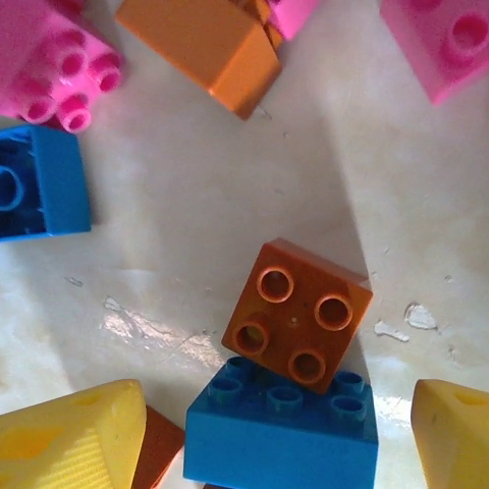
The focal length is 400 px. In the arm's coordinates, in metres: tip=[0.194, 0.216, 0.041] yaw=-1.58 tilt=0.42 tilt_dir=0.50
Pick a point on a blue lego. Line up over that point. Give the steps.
Blue lego: pixel (261, 432)
Where the gripper would land: (286, 382)
Gap right in the picture ~ -0.005 m
Gap up in the picture ~ -0.010 m
Picture right, in the arm's axes = (cos(yaw), sin(yaw)) = (cos(-1.58), sin(-1.58)) = (-0.009, -1.000)
Picture up, in the arm's axes = (-sin(yaw), cos(yaw)) = (1.000, -0.009)
Move = gap right * picture right + gap up * picture up = -0.005 * (-0.009, -1.000) + (-0.010) * (1.000, -0.009) = (-0.010, 0.005) m
New position = tip + move = (0.194, 0.216) + (-0.010, 0.005) = (0.184, 0.221) m
Distance to move = sqrt((-0.010)**2 + 0.005**2) = 0.011 m
Lined up before moving (within 0.02 m)? 0.011 < 0.02, so yes
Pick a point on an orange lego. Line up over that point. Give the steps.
Orange lego: pixel (302, 306)
Where the gripper would land: (286, 382)
Gap right in the picture ~ 0.003 m
Gap up in the picture ~ 0.019 m
Picture right, in the arm's axes = (cos(yaw), sin(yaw)) = (cos(-1.58), sin(-1.58)) = (-0.009, -1.000)
Picture up, in the arm's axes = (-sin(yaw), cos(yaw)) = (1.000, -0.009)
Move = gap right * picture right + gap up * picture up = 0.003 * (-0.009, -1.000) + 0.019 * (1.000, -0.009) = (0.019, -0.003) m
New position = tip + move = (0.194, 0.216) + (0.019, -0.003) = (0.213, 0.213) m
Distance to move = sqrt(0.019**2 + (-0.003)**2) = 0.019 m
Lined up before moving (within 0.02 m)? 0.019 < 0.02, so yes
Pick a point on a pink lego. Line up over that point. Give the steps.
Pink lego: pixel (451, 40)
Where the gripper would land: (286, 382)
Gap right in the picture ~ 0.037 m
Gap up in the picture ~ 0.081 m
Picture right, in the arm's axes = (cos(yaw), sin(yaw)) = (cos(-1.58), sin(-1.58)) = (-0.009, -1.000)
Picture up, in the arm's axes = (-sin(yaw), cos(yaw)) = (1.000, -0.009)
Move = gap right * picture right + gap up * picture up = 0.037 * (-0.009, -1.000) + 0.081 * (1.000, -0.009) = (0.081, -0.038) m
New position = tip + move = (0.194, 0.216) + (0.081, -0.038) = (0.275, 0.178) m
Distance to move = sqrt(0.081**2 + (-0.038)**2) = 0.089 m
Lined up before moving (within 0.02 m)? 0.089 >= 0.02, so no
